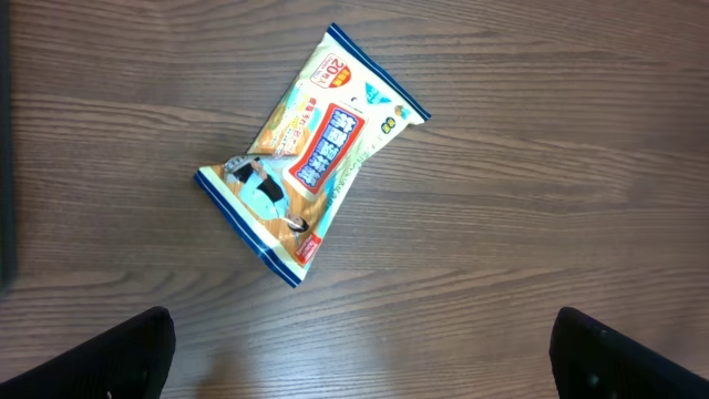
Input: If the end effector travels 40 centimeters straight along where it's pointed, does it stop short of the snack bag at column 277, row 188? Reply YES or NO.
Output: NO
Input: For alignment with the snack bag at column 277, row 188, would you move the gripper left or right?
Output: left
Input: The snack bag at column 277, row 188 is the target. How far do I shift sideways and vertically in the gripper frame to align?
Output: left 7.3 centimeters and down 6.7 centimeters
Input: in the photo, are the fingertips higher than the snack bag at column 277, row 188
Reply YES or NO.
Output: NO
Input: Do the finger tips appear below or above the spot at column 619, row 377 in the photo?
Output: above
